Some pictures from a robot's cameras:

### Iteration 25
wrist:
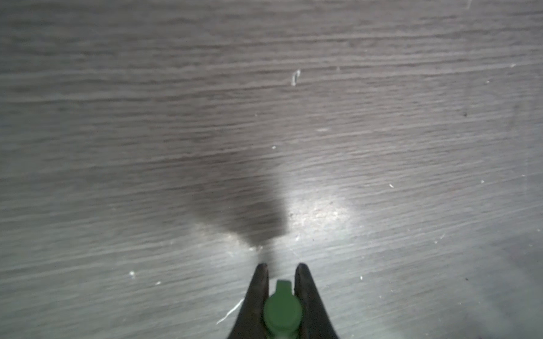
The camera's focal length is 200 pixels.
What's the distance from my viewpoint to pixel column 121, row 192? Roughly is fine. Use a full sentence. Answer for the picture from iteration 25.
Looking through the camera, pixel column 121, row 192 is about 9 cm away.

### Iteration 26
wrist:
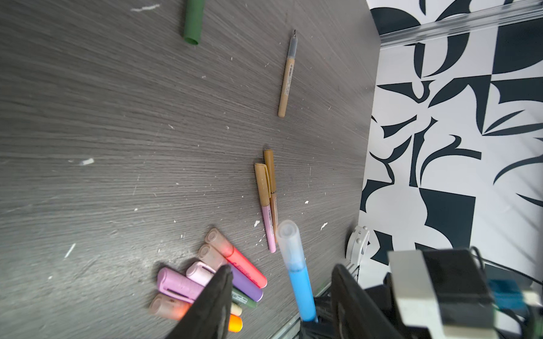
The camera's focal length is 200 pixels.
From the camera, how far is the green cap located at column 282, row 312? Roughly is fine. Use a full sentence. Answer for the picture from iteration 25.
Measured from the camera, the green cap located at column 282, row 312 is 7 cm away.
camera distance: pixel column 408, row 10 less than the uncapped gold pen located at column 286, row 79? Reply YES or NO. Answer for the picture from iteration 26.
NO

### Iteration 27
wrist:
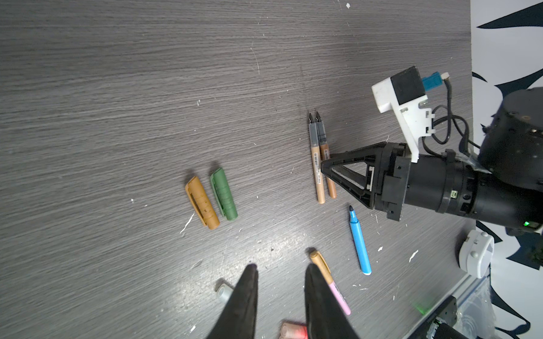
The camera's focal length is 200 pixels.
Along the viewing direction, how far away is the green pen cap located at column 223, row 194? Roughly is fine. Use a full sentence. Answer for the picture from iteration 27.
The camera sees the green pen cap located at column 223, row 194 at a depth of 23 cm.

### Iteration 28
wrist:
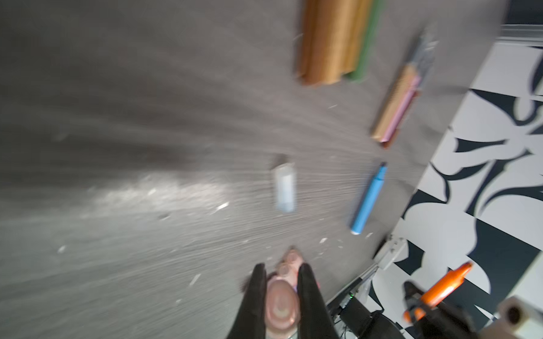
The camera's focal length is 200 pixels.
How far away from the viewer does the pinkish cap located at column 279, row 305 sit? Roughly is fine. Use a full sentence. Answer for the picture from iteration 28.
The pinkish cap located at column 279, row 305 sits 7 cm from the camera.
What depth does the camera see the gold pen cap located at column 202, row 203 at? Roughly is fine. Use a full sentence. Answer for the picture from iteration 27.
The gold pen cap located at column 202, row 203 is at a depth of 22 cm.
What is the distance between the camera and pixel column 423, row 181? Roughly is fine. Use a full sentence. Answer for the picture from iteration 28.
In camera coordinates, pixel column 423, row 181 has a depth of 67 cm.
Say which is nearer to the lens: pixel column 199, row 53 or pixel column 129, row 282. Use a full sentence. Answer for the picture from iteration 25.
Of pixel column 199, row 53 and pixel column 129, row 282, nearest the camera position is pixel column 199, row 53.
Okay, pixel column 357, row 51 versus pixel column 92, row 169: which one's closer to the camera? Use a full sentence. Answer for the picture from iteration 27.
Of pixel column 357, row 51 and pixel column 92, row 169, nearest the camera position is pixel column 92, row 169.
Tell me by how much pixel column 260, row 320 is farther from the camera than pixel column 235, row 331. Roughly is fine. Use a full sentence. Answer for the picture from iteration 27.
The difference in camera distance, pixel column 260, row 320 minus pixel column 235, row 331, is 22 cm.
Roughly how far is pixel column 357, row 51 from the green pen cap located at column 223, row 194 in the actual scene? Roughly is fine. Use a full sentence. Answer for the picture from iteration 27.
In the real scene, pixel column 357, row 51 and the green pen cap located at column 223, row 194 are separated by 29 cm, point to point.
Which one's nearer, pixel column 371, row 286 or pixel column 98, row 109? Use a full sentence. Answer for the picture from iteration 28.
In the comparison between pixel column 371, row 286 and pixel column 98, row 109, the closer to the camera is pixel column 98, row 109.
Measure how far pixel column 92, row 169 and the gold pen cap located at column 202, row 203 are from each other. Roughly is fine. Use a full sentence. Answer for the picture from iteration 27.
The estimated distance from the gold pen cap located at column 202, row 203 to pixel column 92, row 169 is 10 cm.
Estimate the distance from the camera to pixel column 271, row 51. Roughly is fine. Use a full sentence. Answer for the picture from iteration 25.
From where the picture was taken, pixel column 271, row 51 is about 8 cm away.
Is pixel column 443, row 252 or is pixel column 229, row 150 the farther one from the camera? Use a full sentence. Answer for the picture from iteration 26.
Of the pair pixel column 443, row 252 and pixel column 229, row 150, the one farther out is pixel column 229, row 150.
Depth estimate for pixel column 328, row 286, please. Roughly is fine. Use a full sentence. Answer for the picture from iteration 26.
The depth of pixel column 328, row 286 is 53 cm.
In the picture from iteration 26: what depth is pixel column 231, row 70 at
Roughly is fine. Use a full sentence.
The camera depth at pixel column 231, row 70 is 22 cm.
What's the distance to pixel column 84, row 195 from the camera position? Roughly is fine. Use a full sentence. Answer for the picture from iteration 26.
The depth of pixel column 84, row 195 is 15 cm.
